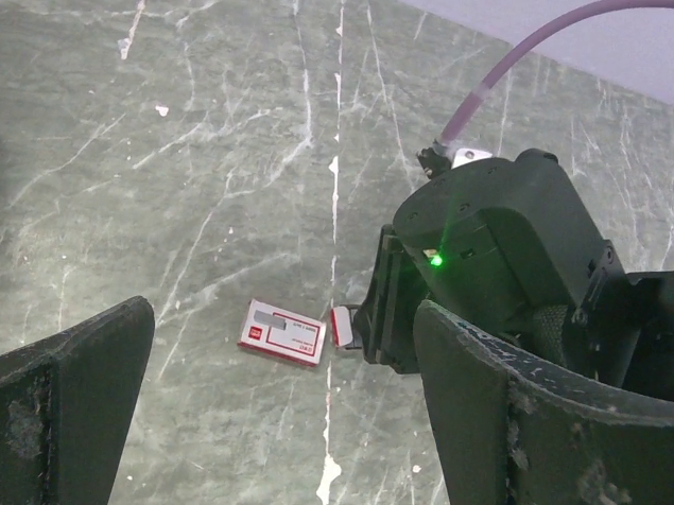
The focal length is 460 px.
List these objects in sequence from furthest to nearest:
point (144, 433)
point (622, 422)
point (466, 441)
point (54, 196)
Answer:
1. point (54, 196)
2. point (144, 433)
3. point (466, 441)
4. point (622, 422)

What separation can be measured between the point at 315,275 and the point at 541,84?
48.1 centimetres

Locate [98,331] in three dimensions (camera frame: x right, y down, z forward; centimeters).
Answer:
(-5.8, 1.9, 10.5)

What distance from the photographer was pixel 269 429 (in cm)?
36.3

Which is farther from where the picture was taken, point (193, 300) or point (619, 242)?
point (619, 242)

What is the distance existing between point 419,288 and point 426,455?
192mm

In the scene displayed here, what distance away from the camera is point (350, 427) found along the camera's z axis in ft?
1.28

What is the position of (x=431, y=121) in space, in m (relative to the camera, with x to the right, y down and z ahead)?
(0.112, -0.158, 0.563)

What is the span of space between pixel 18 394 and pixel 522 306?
7.07 inches

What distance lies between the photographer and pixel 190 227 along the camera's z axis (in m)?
0.40

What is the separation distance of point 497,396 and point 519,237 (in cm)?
10.1

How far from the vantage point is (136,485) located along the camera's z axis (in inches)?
12.27

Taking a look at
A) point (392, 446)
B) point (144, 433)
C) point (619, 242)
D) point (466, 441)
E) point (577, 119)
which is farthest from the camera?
point (577, 119)

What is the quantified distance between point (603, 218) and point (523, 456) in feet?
2.09

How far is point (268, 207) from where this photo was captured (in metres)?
0.43

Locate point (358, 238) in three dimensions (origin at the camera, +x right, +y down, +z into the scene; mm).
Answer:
(20, -14, 461)

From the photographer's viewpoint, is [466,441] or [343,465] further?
[343,465]

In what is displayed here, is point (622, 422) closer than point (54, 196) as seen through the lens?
Yes

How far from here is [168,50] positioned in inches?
17.72

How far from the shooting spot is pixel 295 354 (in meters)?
0.38

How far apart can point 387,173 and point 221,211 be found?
0.19 m

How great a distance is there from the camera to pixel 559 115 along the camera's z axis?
26.41 inches

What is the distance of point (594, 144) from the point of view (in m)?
0.68
